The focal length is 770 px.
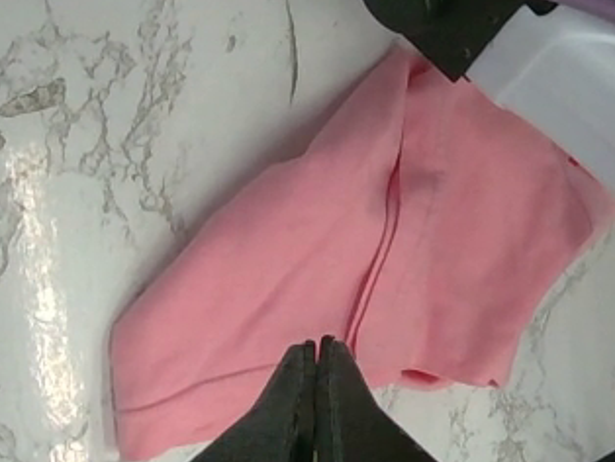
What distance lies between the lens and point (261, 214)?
32.4cm

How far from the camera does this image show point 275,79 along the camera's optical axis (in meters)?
0.34

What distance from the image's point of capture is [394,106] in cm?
36.1

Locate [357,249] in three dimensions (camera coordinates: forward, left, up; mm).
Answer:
(352, -23, -9)

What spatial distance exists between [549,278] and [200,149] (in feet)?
0.65

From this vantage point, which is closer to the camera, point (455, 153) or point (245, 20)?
point (245, 20)

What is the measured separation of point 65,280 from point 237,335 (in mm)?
78

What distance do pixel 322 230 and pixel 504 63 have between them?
0.11 m

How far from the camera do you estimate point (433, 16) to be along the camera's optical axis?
10.64 inches

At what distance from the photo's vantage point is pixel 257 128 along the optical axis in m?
0.34

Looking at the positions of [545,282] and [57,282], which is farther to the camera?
[545,282]

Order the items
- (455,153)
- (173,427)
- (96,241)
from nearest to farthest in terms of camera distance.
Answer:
1. (96,241)
2. (173,427)
3. (455,153)

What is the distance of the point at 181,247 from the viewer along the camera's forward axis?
33.2 cm

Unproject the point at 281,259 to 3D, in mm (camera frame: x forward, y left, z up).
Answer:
(334, 11, -12)

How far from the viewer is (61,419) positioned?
1.032ft

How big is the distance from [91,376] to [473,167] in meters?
0.21

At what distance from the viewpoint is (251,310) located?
33.8cm

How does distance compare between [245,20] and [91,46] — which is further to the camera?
[245,20]

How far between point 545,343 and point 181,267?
286 mm

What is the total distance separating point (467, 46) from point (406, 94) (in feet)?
0.31

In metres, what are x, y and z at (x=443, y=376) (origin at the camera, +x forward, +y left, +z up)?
(0.401, -0.072, -0.077)

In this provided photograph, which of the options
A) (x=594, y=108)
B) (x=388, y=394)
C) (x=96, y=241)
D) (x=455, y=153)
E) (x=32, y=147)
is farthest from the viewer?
(x=388, y=394)

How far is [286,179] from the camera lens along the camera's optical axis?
32.8cm
